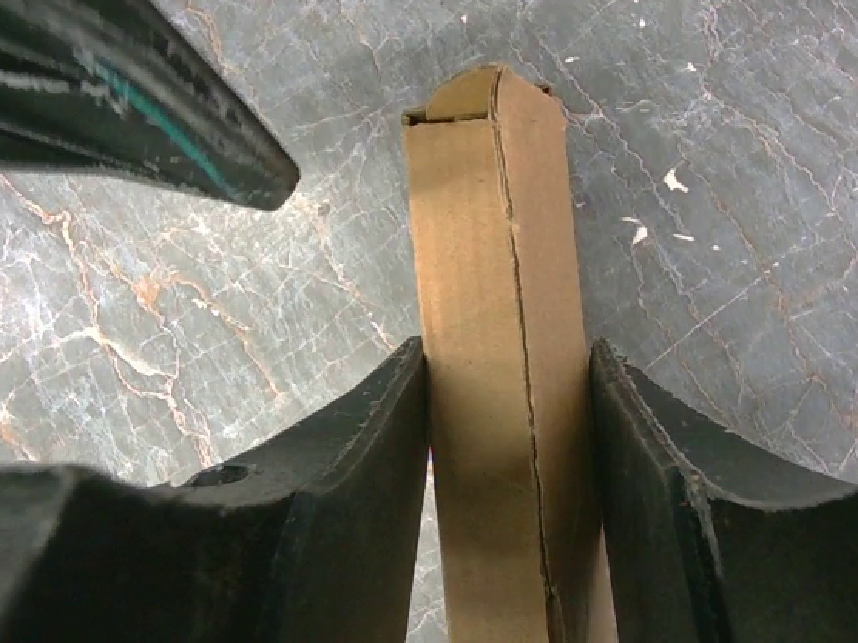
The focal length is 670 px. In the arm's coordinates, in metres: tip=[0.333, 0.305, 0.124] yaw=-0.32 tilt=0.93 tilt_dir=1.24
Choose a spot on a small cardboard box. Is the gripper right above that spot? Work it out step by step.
Small cardboard box: at (526, 585)
Spot straight below the gripper: (509, 349)
Offset right in the picture: about 0.003 m
Offset up in the picture: about -0.041 m
Picture right, in the arm's axes = (cos(yaw), sin(yaw)) = (cos(-0.32), sin(-0.32)) = (0.949, -0.315)
Picture up, in the arm's axes = (-sin(yaw), cos(yaw)) = (0.315, 0.949)
Move = offset right * picture right + offset up * picture up = 0.003 * (0.949, -0.315) + (-0.041) * (0.315, 0.949) = (-0.010, -0.040) m
Goal = tip + move = (0.333, 0.305) + (-0.010, -0.040) = (0.323, 0.265) m
Distance to move = sqrt((-0.010)^2 + (-0.040)^2) = 0.041 m
Lined up (within 0.02 m)? 0.041 >= 0.02, so no
